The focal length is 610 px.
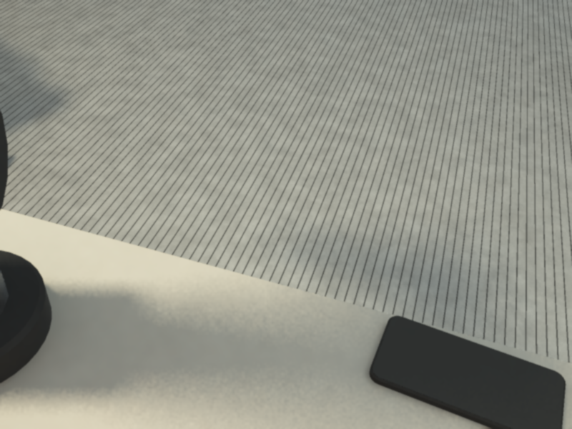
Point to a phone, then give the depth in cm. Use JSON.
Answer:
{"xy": [467, 377], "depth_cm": 49.1}

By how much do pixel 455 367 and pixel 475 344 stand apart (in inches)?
1.28

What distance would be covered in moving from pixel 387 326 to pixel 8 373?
30.6cm

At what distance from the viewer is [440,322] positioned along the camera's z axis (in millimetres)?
1403

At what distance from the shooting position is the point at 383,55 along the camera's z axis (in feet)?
7.890

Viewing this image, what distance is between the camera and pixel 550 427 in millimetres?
462

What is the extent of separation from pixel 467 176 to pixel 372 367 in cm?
144.2

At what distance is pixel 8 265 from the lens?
515mm

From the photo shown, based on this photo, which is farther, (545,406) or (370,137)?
(370,137)

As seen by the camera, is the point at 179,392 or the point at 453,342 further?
the point at 453,342

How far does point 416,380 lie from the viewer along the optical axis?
0.486m

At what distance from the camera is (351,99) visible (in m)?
2.136

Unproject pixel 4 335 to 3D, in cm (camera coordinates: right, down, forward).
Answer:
(-21.3, 9.2, 46.2)

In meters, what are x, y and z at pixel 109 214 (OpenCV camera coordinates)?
(-0.465, -0.001, 1.611)

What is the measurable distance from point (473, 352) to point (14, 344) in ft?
1.199

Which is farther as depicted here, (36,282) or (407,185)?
(407,185)

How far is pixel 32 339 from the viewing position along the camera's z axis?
477mm

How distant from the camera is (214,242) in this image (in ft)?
5.107
